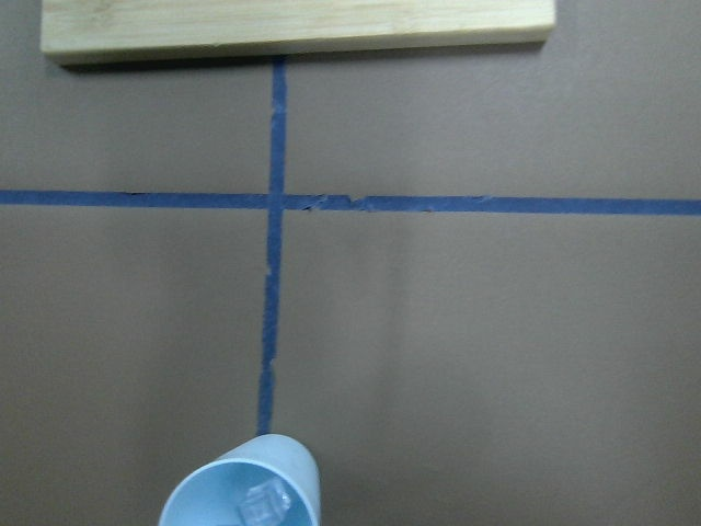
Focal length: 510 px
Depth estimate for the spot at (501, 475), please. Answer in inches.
12.2in
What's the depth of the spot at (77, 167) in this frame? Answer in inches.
13.3in
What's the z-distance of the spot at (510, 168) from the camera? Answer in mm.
321mm
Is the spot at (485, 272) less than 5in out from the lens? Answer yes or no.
No
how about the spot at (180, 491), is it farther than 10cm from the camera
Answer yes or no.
Yes
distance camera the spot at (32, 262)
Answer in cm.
33.7cm
